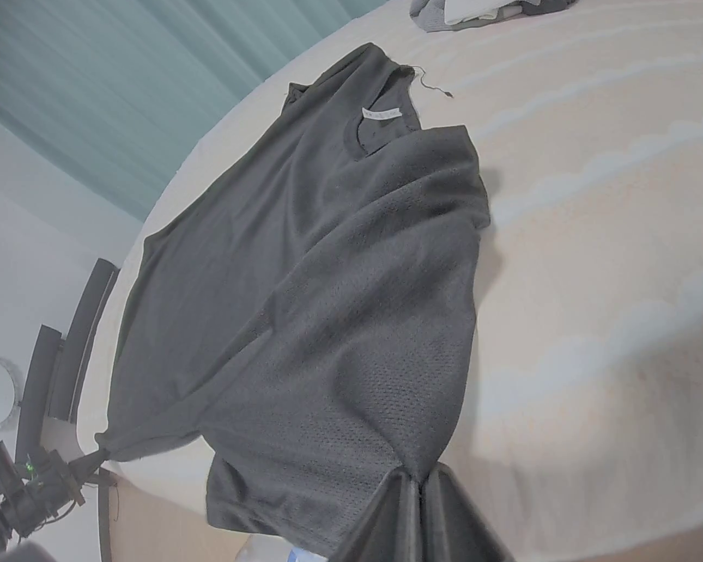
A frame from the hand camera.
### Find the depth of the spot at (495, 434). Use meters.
0.077 meters

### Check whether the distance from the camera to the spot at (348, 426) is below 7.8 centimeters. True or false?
false

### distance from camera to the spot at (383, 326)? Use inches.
4.4 inches

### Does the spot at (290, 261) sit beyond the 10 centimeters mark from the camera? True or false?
true

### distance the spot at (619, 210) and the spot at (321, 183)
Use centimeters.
19.4 centimeters

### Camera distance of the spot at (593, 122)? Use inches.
4.3 inches

